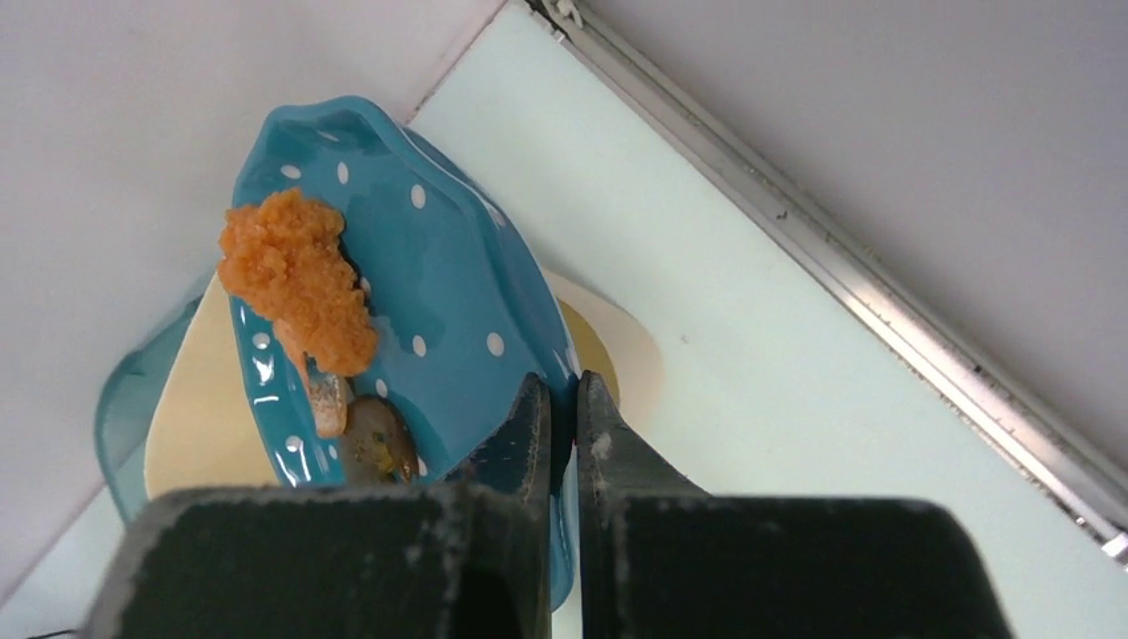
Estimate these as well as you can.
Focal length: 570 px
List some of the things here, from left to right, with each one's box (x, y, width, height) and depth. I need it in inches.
- orange fried food: [218, 188, 160, 189], 7.3 in
- brown mussel: [341, 395, 78, 88], 8.1 in

